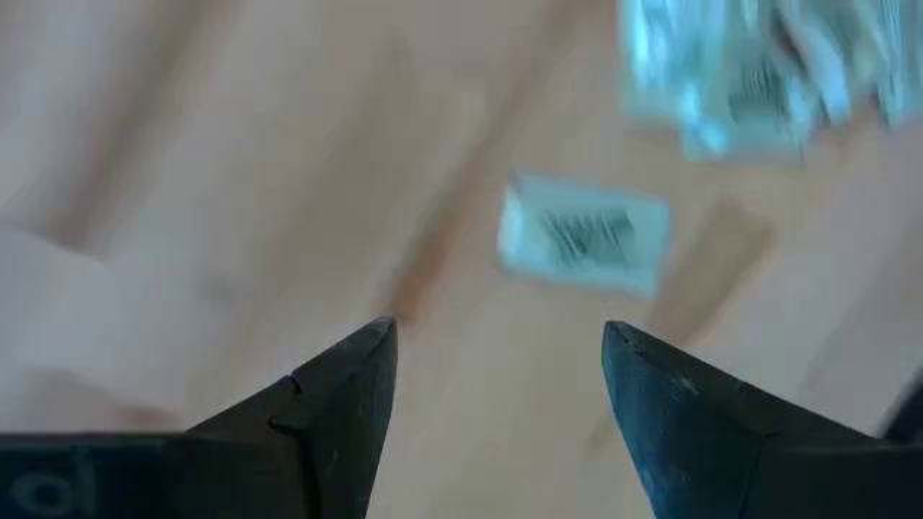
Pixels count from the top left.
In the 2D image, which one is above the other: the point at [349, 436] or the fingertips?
The fingertips appear above the point at [349, 436] in the 2D image.
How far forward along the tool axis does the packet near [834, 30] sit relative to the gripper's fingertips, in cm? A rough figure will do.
The approach-axis offset between the TCP and the packet near [834, 30] is 10 centimetres.
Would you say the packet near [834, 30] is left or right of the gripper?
To grasp the packet near [834, 30], the jaws have to slide right.
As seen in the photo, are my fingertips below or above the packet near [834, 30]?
In the photo, the fingertips are below the packet near [834, 30].
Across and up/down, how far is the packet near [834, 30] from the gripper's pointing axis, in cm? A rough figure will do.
Aligning the claw with the packet near [834, 30] in gripper coordinates takes 13 centimetres right and 8 centimetres up.
